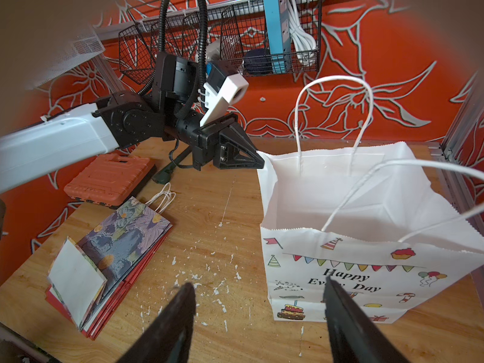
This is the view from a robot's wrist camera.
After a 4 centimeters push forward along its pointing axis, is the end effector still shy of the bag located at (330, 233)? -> yes
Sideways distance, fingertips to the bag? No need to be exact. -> 6 centimeters to the right
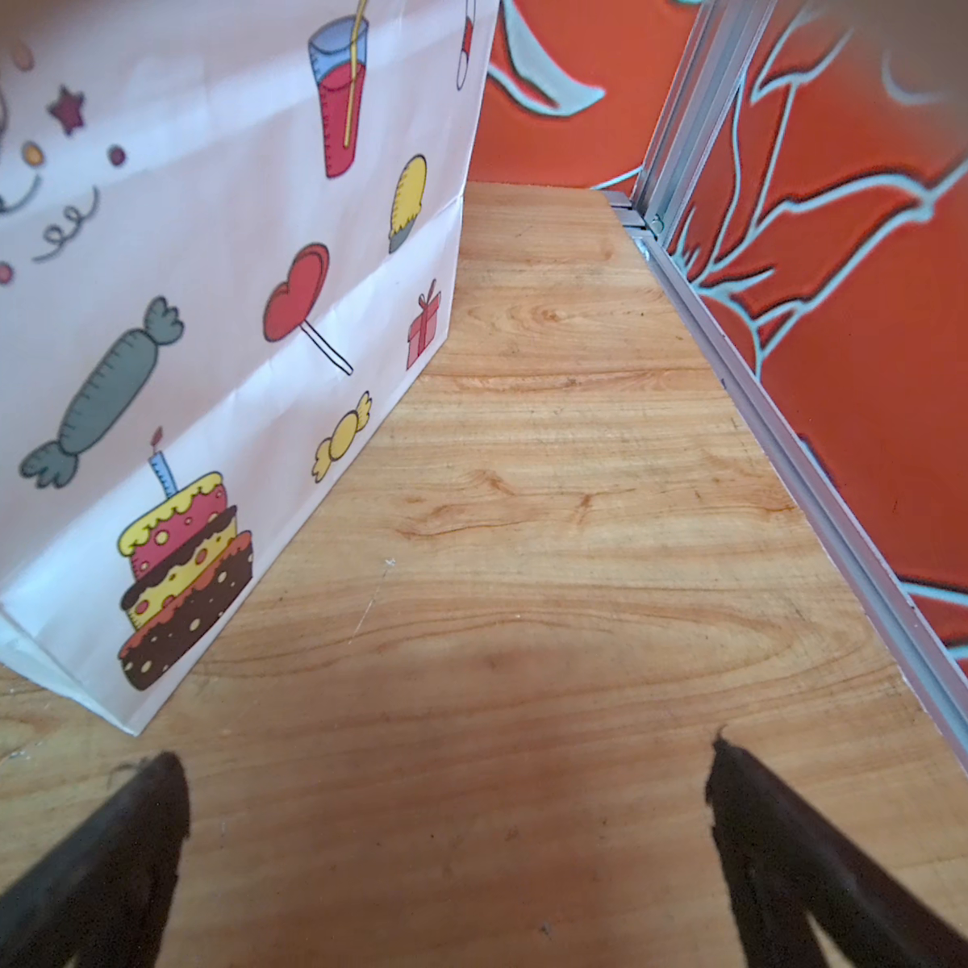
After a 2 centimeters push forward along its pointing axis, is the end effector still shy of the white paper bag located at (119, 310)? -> yes
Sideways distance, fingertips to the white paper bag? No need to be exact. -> 6 centimeters to the left
